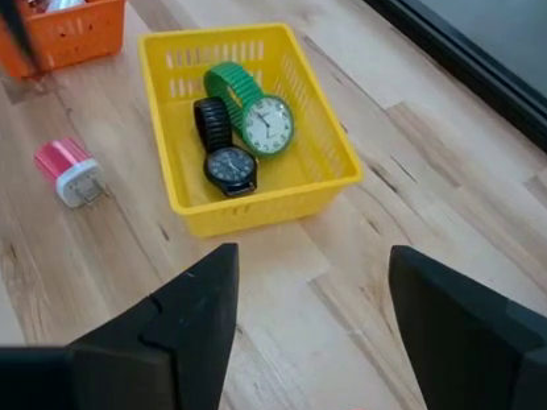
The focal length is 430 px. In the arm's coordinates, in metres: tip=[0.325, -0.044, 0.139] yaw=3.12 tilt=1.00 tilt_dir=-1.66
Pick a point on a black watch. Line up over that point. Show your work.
Black watch: at (222, 149)
Where the gripper would land: (264, 392)
Error right in the image ≈ -0.034 m
Error up in the image ≈ 0.152 m
Image right, in the arm's axes = (cos(yaw), sin(yaw)) = (cos(3.12), sin(3.12)) = (-1.000, 0.022)
Image up, in the arm's axes = (-sin(yaw), cos(yaw)) = (-0.022, -1.000)
Move = error right × image right + error up × image up = -0.034 × (-1.000, 0.022) + 0.152 × (-0.022, -1.000) = (0.031, -0.153) m
Target = tip + move = (0.325, -0.044) + (0.031, -0.153) = (0.356, -0.197) m
Distance to move = √(0.031² + (-0.153)²) = 0.156 m
Already lined up (within 0.02 m)? 0.156 ≥ 0.02, so no
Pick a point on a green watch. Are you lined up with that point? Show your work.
Green watch: at (247, 106)
Where the gripper would land: (264, 392)
Error right in the image ≈ -0.019 m
Error up in the image ≈ 0.176 m
Image right, in the arm's axes = (cos(yaw), sin(yaw)) = (cos(3.12), sin(3.12)) = (-1.000, 0.022)
Image up, in the arm's axes = (-sin(yaw), cos(yaw)) = (-0.022, -1.000)
Move = error right × image right + error up × image up = -0.019 × (-1.000, 0.022) + 0.176 × (-0.022, -1.000) = (0.015, -0.176) m
Target = tip + move = (0.325, -0.044) + (0.015, -0.176) = (0.340, -0.220) m
Distance to move = √(0.015² + (-0.176)²) = 0.177 m
Lined up (within 0.02 m)? 0.177 ≥ 0.02, so no
